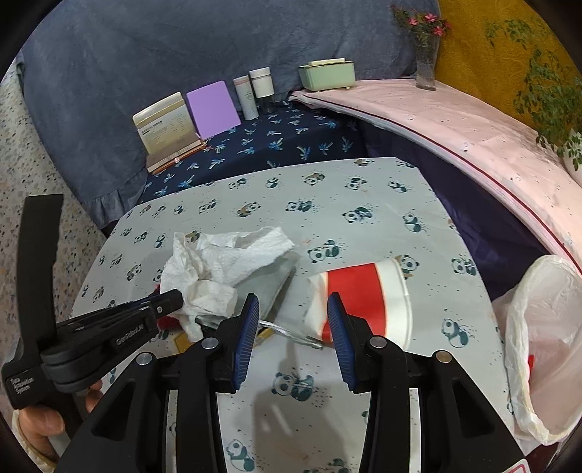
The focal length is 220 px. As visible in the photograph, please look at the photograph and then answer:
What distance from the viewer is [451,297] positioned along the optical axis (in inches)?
7.21

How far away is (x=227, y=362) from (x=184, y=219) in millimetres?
352

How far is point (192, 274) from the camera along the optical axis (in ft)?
0.61

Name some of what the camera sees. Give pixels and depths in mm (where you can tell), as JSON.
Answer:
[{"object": "panda-print table", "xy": [363, 215], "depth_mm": 281}, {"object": "red-and-white paper cup", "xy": [367, 302], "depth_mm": 170}, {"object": "clear plastic scrap", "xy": [291, 333]}]

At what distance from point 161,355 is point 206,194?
30.2 centimetres

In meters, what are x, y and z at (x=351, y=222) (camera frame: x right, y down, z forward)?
(0.074, -0.028, 0.276)

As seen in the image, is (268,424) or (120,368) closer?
(268,424)

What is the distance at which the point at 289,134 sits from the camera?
609 millimetres

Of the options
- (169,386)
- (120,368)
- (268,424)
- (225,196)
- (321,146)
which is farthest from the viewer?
(321,146)

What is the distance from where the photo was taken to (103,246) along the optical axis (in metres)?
0.40

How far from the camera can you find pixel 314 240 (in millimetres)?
270

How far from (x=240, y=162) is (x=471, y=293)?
1.870 feet

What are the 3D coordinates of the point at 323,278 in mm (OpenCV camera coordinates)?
(27, 28, 188)

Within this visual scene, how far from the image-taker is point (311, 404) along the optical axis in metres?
0.15

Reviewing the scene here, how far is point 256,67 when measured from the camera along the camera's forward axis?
0.69 m

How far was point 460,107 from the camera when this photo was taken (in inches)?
19.24

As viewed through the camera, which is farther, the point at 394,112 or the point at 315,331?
the point at 394,112

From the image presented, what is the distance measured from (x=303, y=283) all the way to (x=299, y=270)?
0.02 meters
